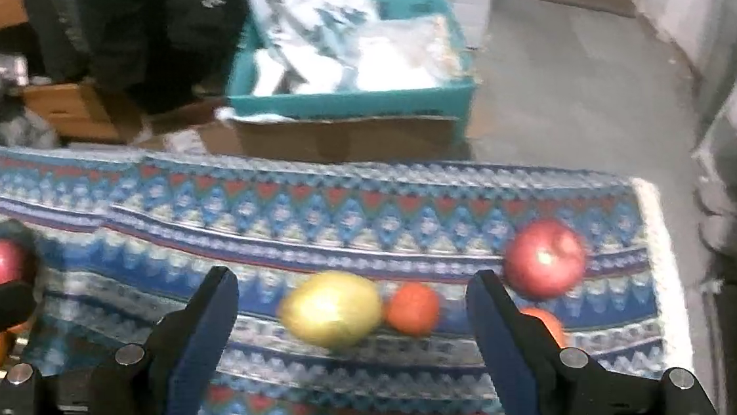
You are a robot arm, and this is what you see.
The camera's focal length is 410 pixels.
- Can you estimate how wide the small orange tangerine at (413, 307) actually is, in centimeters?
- around 4.5 centimeters
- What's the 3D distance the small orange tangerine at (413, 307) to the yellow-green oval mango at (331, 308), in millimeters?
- around 66 millimeters
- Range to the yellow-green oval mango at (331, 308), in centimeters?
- around 29.3 centimeters
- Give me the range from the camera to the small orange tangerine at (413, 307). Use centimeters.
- around 30.6 centimeters
